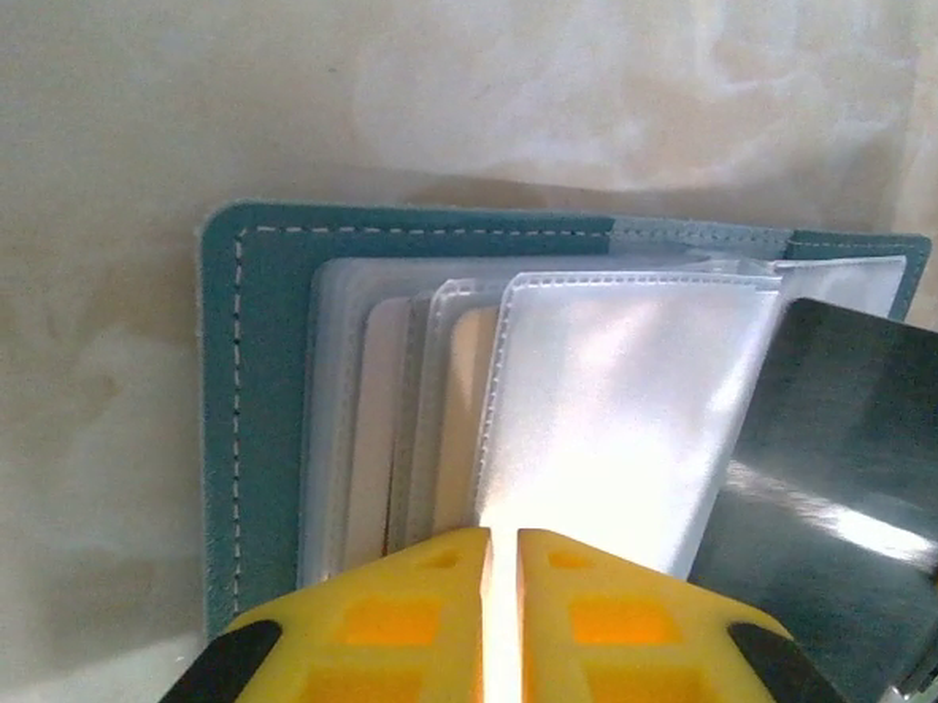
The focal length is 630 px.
What is the fingertip distance to the card holder located at (254, 422)?
A: 2.7 cm
B: 4.3 cm
Answer: B: 4.3 cm
What is the fingertip distance to the dark card located at (873, 453)?
A: 7.4 cm
B: 13.4 cm
Answer: A: 7.4 cm
